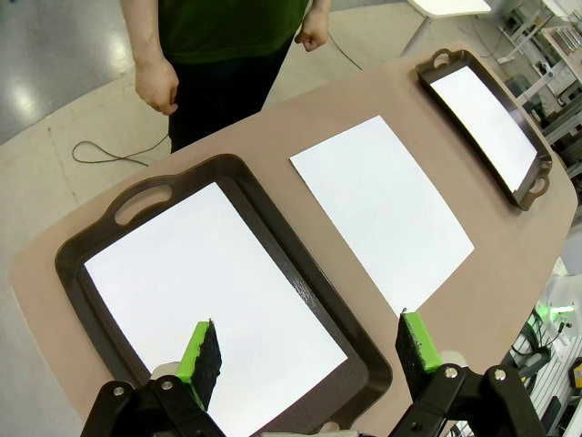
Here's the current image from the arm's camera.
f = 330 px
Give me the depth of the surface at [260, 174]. In this image, the depth of the surface at [260, 174] is roughly 46.7 cm.
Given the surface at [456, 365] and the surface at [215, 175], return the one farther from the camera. Of the surface at [456, 365] and the surface at [215, 175], the camera is farther from the surface at [215, 175].
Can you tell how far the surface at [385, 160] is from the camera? In this image, the depth of the surface at [385, 160] is roughly 53.4 cm.
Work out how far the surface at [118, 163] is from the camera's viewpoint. From the lens, the surface at [118, 163] is about 130.0 cm away.
